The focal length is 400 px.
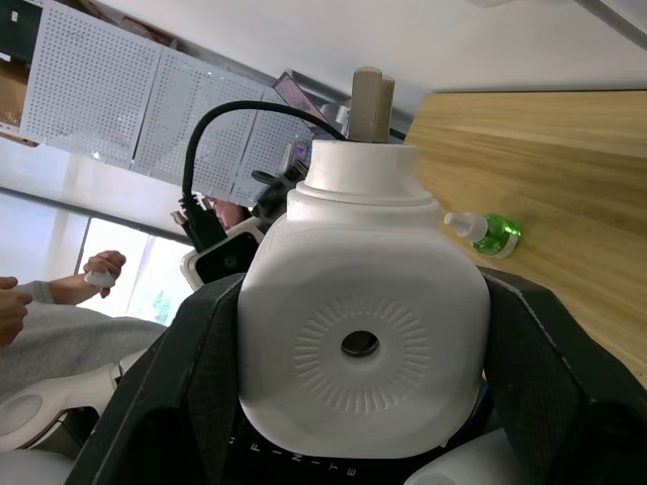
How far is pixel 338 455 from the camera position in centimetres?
9.0

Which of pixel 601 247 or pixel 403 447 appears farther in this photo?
pixel 601 247

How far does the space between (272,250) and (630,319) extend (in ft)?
1.142

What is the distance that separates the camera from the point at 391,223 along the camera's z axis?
3.30 inches

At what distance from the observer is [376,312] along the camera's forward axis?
83mm

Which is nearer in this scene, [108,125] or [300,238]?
[300,238]

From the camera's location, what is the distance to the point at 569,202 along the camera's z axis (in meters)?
0.383

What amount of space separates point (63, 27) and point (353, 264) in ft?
4.654

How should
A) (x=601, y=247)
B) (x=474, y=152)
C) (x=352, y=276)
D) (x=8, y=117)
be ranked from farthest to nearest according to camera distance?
(x=8, y=117), (x=474, y=152), (x=601, y=247), (x=352, y=276)

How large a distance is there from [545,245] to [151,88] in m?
1.233

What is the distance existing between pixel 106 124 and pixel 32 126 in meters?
0.207

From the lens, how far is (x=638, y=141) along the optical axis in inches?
13.11

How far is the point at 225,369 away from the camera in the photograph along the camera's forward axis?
7.9cm

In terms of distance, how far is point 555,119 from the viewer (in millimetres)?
422

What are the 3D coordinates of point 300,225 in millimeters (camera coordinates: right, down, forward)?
(-5, -4, 88)

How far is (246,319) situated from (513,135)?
49.4 cm

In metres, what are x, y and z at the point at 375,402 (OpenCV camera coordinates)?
(0.012, 0.036, 0.089)

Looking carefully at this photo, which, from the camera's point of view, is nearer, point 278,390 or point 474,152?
point 278,390

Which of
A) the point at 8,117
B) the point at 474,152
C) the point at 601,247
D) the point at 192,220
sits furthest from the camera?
the point at 8,117

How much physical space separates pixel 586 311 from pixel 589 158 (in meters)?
0.147

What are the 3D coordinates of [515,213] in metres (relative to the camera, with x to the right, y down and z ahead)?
(0.218, -0.033, 0.446)

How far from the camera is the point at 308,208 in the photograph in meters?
0.088

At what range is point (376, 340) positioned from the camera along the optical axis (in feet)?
0.292
